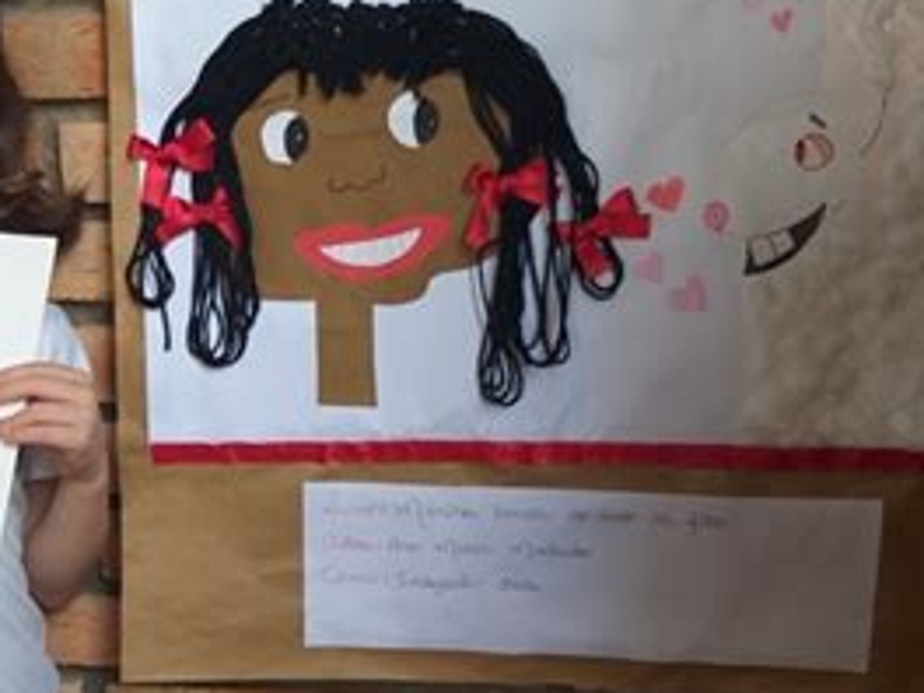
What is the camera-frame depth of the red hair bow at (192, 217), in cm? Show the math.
Edge pixels: (156, 229), (240, 229)
Physical size across the line of sight ≈ 6.1 cm
Size in pixels = 240 − 156 = 84 px
Focal length ≈ 1340 px
Depth = focal length × physical size / size in pixels = 1340 × 6.1 / 84 = 97.3 cm
